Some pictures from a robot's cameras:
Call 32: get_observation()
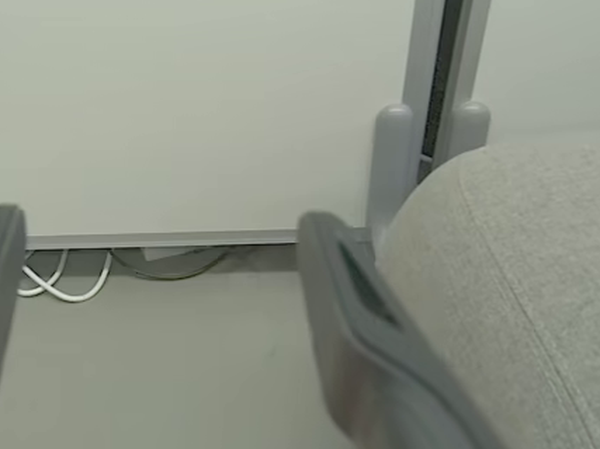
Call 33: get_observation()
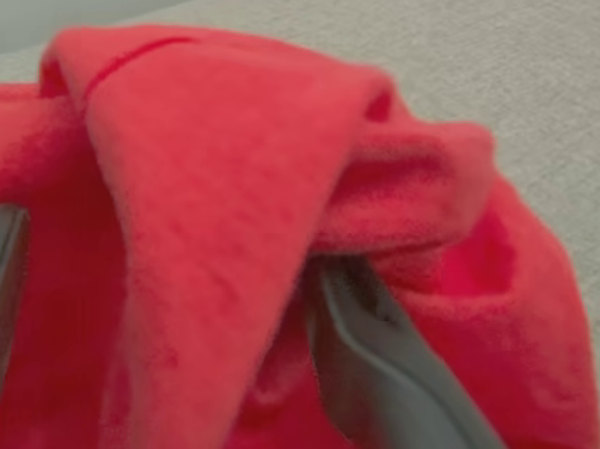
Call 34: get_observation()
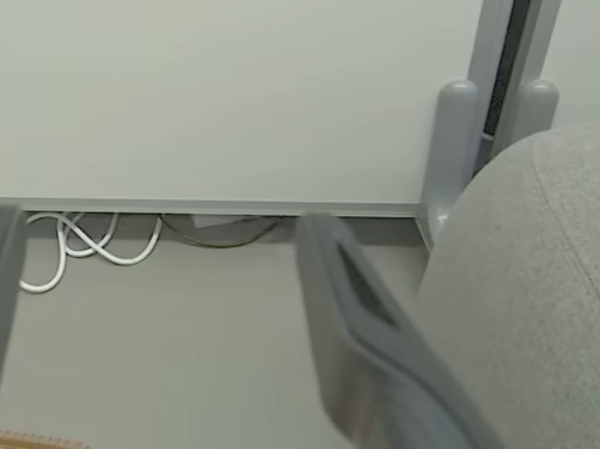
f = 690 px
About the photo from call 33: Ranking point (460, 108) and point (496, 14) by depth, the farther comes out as point (496, 14).
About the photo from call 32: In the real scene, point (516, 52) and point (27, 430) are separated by 637 mm, point to point.
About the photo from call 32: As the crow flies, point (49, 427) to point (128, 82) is 369 mm.
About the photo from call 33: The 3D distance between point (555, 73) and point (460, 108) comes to 61 mm.
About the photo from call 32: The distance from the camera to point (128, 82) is 704 mm.
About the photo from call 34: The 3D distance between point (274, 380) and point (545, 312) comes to 401 mm.
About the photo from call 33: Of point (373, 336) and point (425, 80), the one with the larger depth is point (425, 80).
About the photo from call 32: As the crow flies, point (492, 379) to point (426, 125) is 507 mm.
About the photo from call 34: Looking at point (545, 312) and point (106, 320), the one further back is point (106, 320).
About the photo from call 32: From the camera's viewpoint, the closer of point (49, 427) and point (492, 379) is point (492, 379).
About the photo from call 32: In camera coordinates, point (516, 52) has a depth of 754 mm.
